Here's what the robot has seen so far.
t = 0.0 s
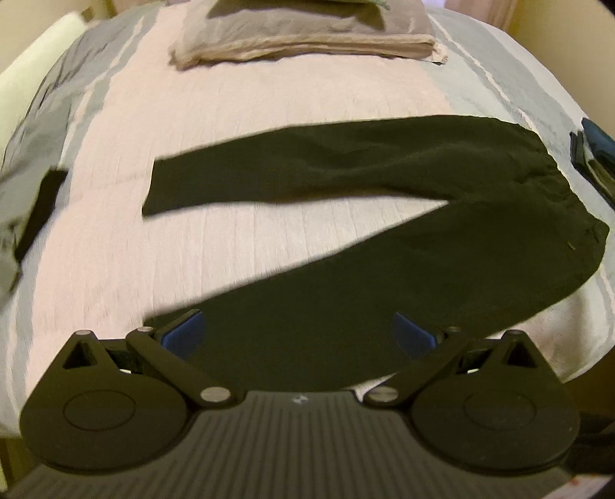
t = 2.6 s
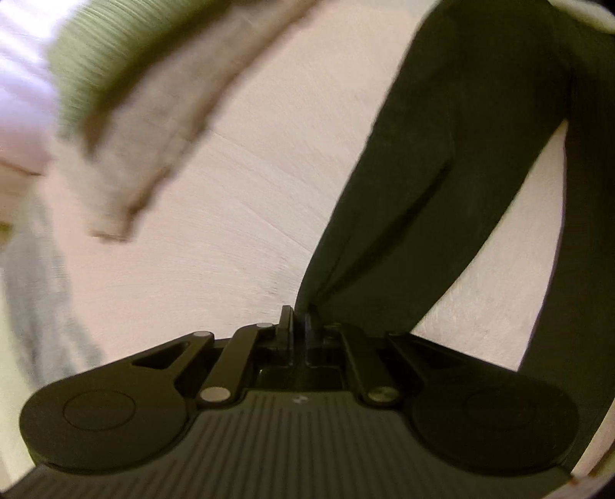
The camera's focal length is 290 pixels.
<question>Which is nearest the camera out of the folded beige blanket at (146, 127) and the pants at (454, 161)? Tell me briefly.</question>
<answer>The pants, I think.</answer>
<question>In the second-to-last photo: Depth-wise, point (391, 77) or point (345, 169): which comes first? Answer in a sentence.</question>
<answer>Pretty sure it's point (345, 169).</answer>
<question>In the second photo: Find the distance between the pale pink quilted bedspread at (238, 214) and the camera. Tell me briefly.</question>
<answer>Close to 0.339 m.</answer>
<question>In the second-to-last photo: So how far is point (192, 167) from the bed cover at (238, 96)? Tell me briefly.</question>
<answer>0.201 m</answer>
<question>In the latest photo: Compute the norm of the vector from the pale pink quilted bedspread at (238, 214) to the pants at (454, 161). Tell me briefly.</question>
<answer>Looks like 0.246 m.</answer>
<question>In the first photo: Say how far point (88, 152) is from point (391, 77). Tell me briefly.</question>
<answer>About 0.696 m, straight-line.</answer>
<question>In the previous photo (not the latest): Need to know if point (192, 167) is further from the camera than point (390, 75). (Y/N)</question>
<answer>N</answer>
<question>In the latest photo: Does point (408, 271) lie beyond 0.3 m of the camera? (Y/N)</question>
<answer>N</answer>
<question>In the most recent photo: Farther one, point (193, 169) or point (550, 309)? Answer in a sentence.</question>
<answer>Point (193, 169) lies farther out.</answer>
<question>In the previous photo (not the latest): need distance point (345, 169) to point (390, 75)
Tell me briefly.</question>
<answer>0.346 m</answer>
